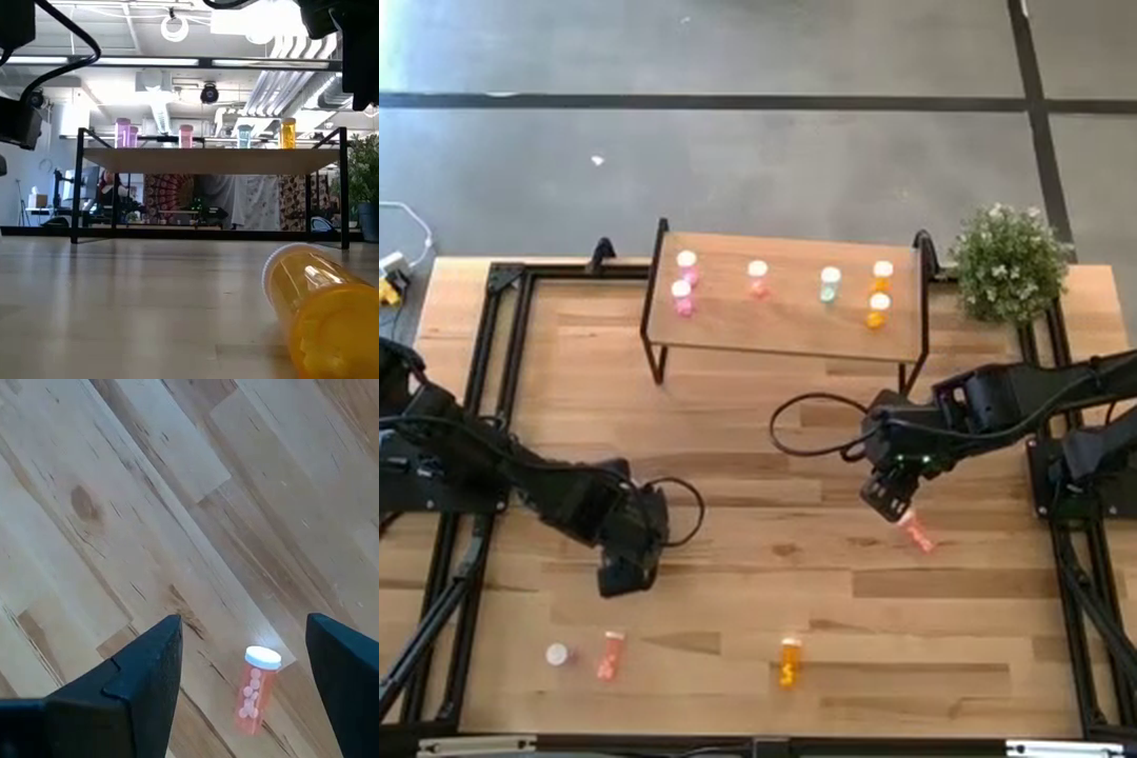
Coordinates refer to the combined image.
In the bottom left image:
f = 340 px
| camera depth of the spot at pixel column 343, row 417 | 0.237 metres |
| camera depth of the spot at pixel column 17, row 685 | 0.311 metres |
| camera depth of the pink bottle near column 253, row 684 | 0.263 metres |
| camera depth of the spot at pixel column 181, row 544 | 0.270 metres |
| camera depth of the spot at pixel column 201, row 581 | 0.269 metres |
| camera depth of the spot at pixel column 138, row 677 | 0.066 metres |
